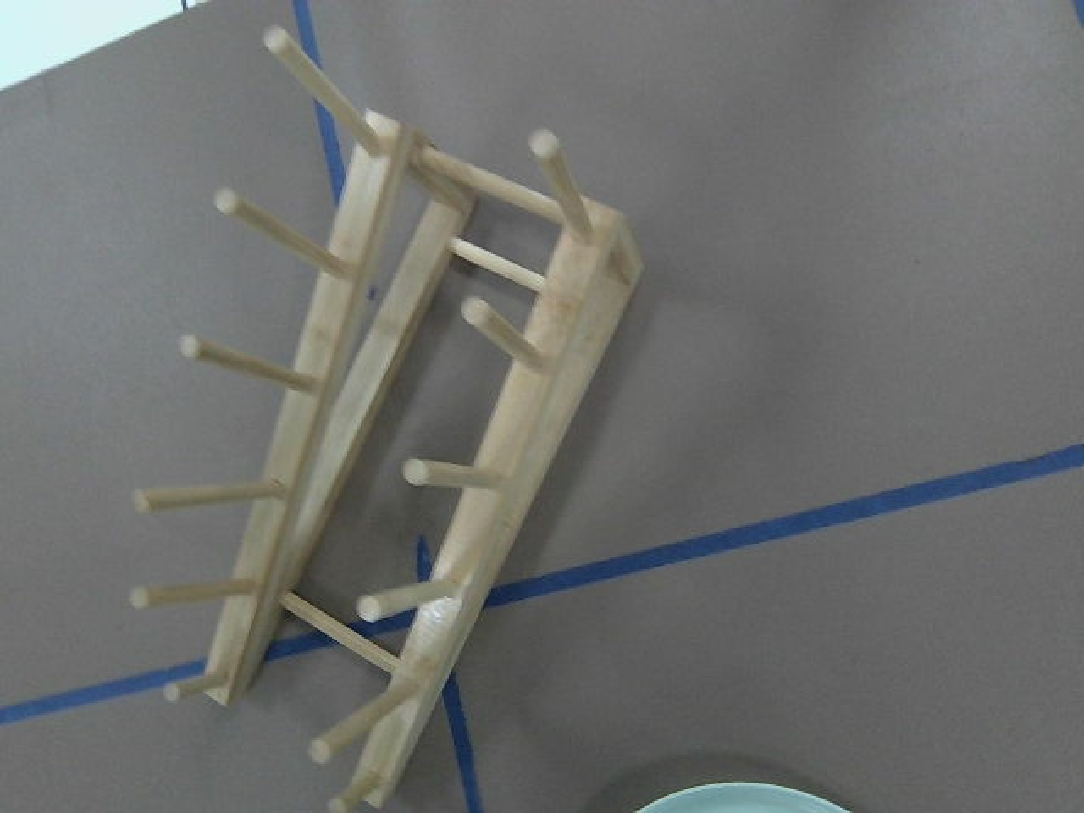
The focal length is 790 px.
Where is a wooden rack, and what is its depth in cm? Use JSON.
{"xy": [314, 397], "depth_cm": 38.1}
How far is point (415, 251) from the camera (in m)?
0.428
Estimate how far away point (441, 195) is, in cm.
41.4
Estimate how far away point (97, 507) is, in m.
0.477
